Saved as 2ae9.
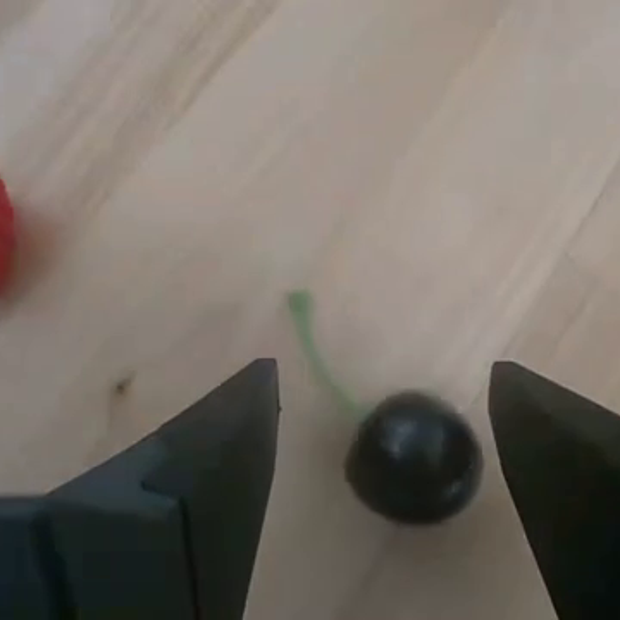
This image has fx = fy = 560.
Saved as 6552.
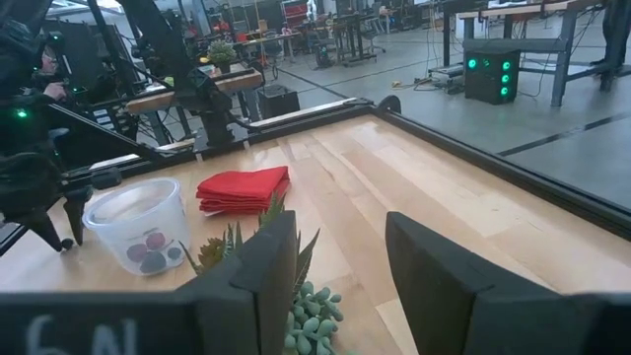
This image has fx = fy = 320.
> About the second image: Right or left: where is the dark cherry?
left
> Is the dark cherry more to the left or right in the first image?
right
